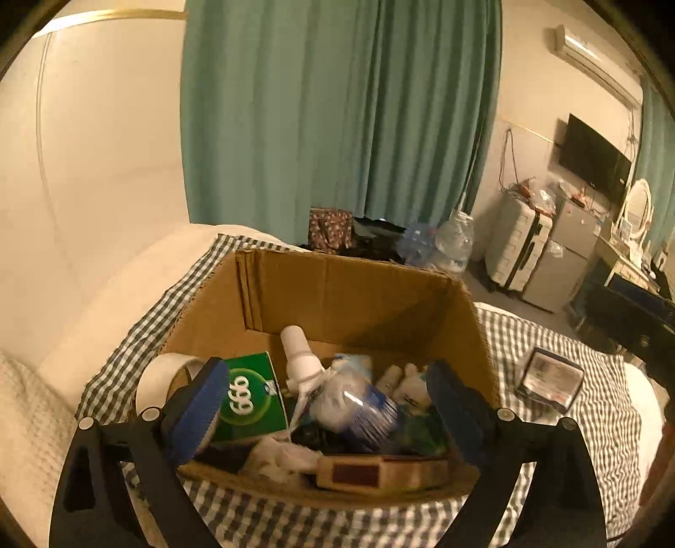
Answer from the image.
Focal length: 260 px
1. Point to a white tube.
(300,354)
2. If I drew a straight line from the spot at pixel (495,381) to the spot at pixel (504,281), how long would it be?
About 163.4 cm.
3. Camera-wise, the checked cloth at (519,336) or the spot at pixel (346,123), which is closer?
The checked cloth at (519,336).
4. Please tell me the depth of the open cardboard box at (338,291) as seen from the camera.
About 29.6 cm.
